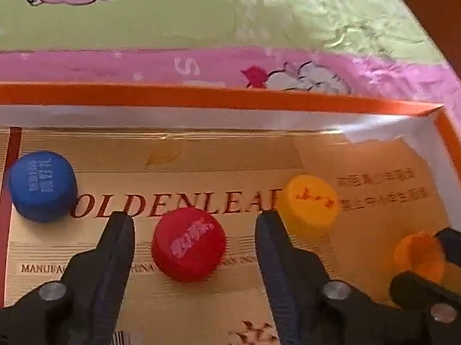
> Guess how far the red cap is from the lens.
5.5 inches
> Edge to edge, how wide is the red cap?
1.2 inches
